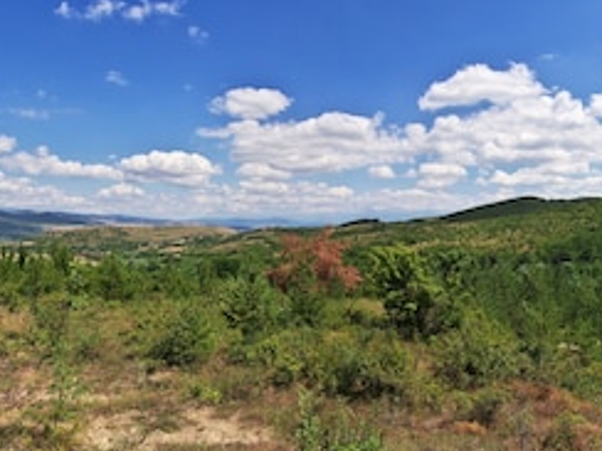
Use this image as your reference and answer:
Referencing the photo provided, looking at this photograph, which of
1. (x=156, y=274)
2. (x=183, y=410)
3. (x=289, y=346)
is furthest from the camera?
(x=156, y=274)

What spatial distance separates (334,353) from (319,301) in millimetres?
6566

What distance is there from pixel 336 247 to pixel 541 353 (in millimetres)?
13424

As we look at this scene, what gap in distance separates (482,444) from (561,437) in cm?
139

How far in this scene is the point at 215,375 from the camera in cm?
1305

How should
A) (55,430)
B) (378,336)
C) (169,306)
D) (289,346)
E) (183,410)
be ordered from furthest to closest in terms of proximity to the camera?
(169,306)
(378,336)
(289,346)
(183,410)
(55,430)

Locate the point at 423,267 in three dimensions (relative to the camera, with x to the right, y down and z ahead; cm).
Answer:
(372, 125, 1944)

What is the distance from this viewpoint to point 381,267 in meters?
19.7

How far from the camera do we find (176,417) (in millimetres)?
10478

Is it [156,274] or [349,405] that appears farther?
[156,274]

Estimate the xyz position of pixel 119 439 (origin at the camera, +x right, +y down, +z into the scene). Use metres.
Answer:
(-2.37, 2.88, 9.26)

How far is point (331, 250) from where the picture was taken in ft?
92.1

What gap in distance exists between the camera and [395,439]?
965 centimetres

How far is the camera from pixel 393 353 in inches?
500

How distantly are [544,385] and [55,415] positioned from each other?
9.37m

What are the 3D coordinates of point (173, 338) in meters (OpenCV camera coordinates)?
(-2.59, 2.40, 14.44)

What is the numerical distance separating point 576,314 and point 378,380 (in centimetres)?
2361

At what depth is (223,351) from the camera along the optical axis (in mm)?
15337

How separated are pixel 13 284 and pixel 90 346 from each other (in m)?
8.76

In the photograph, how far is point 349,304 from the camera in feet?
75.4

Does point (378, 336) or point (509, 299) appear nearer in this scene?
point (378, 336)

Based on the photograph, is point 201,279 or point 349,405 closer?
point 349,405

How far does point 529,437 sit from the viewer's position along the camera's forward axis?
9696mm
